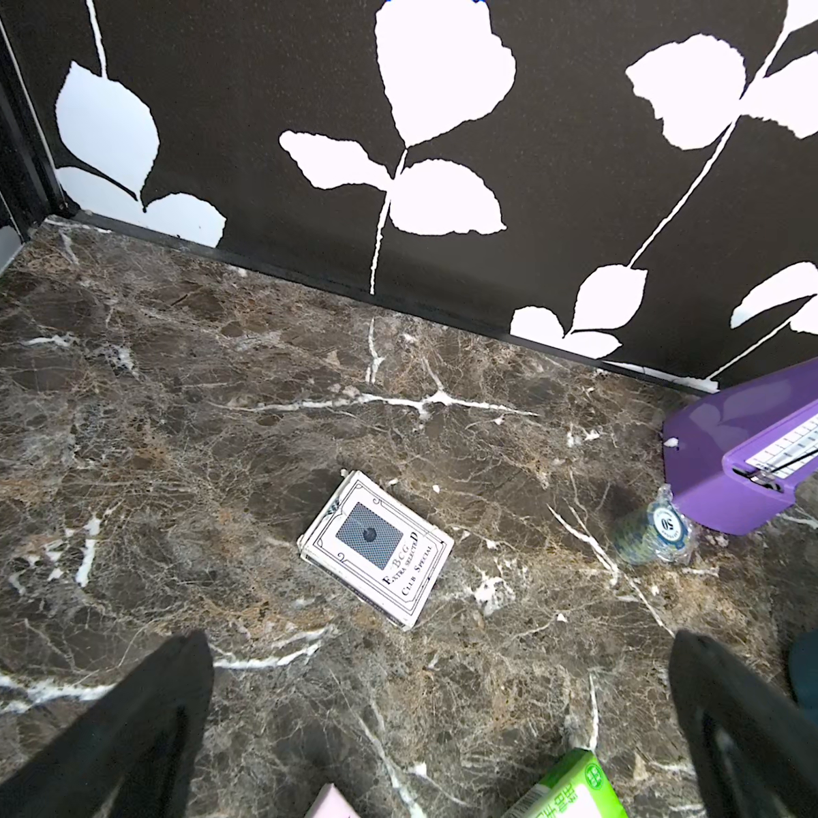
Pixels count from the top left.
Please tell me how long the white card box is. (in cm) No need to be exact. 9 cm.
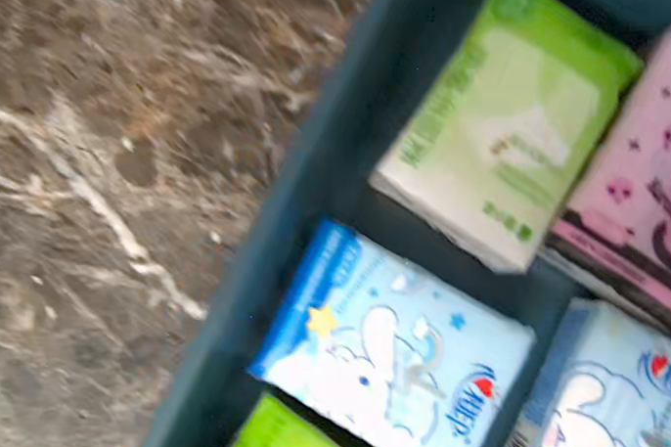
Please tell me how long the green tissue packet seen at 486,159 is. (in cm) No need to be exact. 7 cm.
